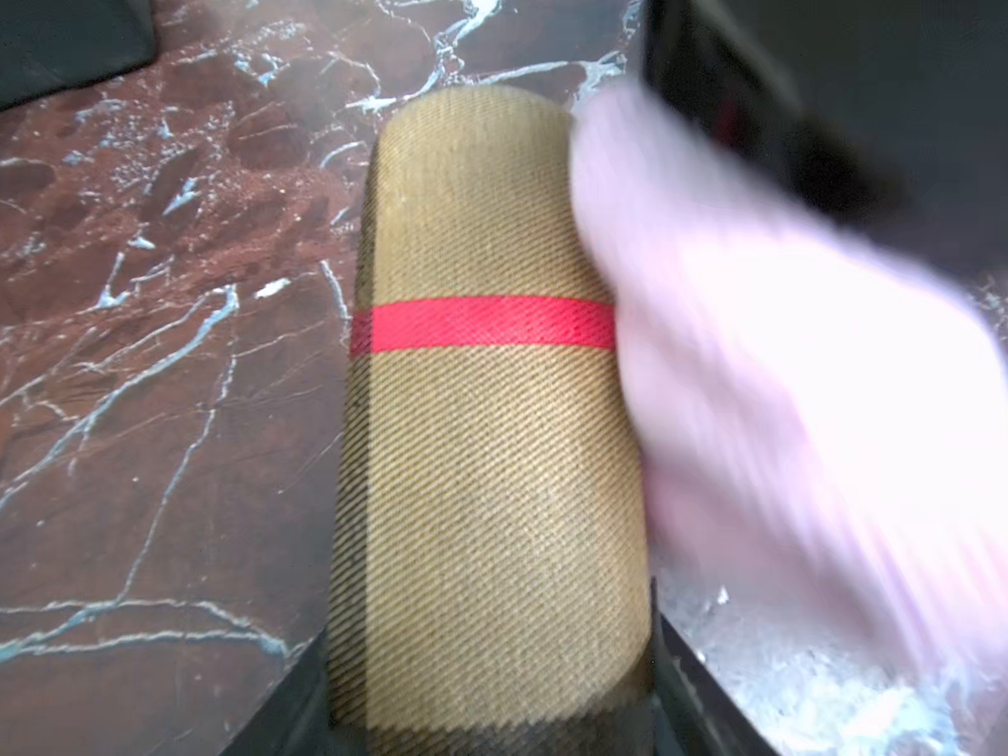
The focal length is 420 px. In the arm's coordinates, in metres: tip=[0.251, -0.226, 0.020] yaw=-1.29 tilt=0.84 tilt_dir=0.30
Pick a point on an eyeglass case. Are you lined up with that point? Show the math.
Eyeglass case: pixel (492, 459)
Going straight down, the gripper lands at: (496, 607)
Gap right in the image: about 0.000 m
Gap up in the image: about 0.026 m
Image right, in the arm's axes = (cos(yaw), sin(yaw)) = (cos(-1.29), sin(-1.29)) = (0.277, -0.961)
Image up, in the arm's axes = (-sin(yaw), cos(yaw)) = (0.961, 0.277)
Move = gap right * image right + gap up * image up = 0.000 * (0.277, -0.961) + 0.026 * (0.961, 0.277) = (0.025, 0.007) m
Goal = tip + move = (0.251, -0.226) + (0.025, 0.007) = (0.276, -0.219) m
Distance to move = sqrt(0.025^2 + 0.007^2) = 0.026 m
Lined up (within 0.02 m)? 0.026 >= 0.02, so no
